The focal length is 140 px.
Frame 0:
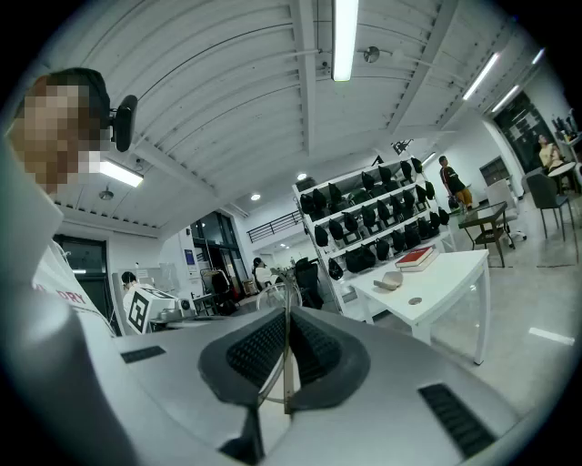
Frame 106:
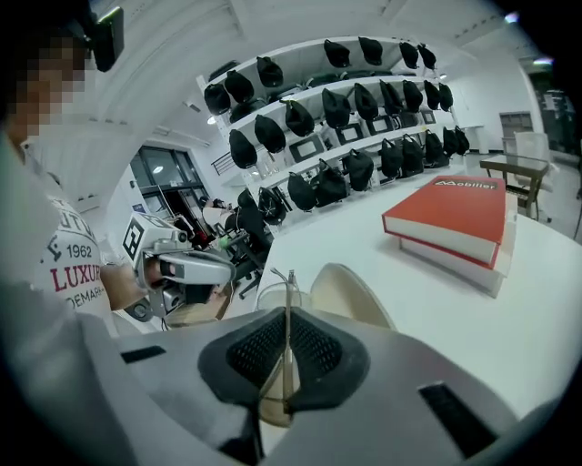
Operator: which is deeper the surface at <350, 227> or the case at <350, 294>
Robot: the surface at <350, 227>
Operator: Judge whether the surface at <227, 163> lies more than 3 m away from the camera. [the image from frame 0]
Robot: no
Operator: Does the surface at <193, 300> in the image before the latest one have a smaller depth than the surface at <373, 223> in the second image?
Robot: no
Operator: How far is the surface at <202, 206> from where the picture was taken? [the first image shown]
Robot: about 2.29 m
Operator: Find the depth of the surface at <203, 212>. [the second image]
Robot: about 1.96 m
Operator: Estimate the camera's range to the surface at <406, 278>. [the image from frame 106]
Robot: about 0.16 m
